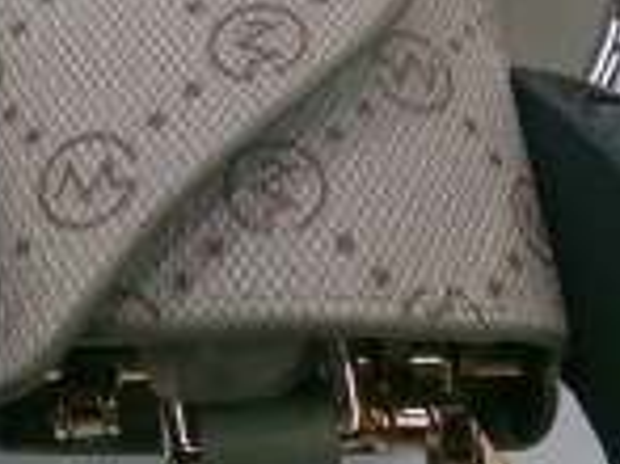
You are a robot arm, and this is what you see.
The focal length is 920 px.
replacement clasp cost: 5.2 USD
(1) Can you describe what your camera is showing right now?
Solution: I see a close-up of a beige patterned pouch with circular logos and green edging, with gold-coloured metal hardware underneath and a dark object to the right.
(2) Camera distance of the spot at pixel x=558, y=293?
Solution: 0.098 m
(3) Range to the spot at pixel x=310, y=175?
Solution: 0.089 m
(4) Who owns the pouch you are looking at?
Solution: I can't tell from the image who owns it.
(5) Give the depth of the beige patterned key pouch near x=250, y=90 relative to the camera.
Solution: 0.087 m
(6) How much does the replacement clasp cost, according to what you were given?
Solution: 5.2 USD
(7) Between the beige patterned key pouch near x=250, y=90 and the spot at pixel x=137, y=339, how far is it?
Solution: 0.026 m
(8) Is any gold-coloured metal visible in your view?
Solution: Yes, there are shiny gold-coloured metal parts along the bottom.
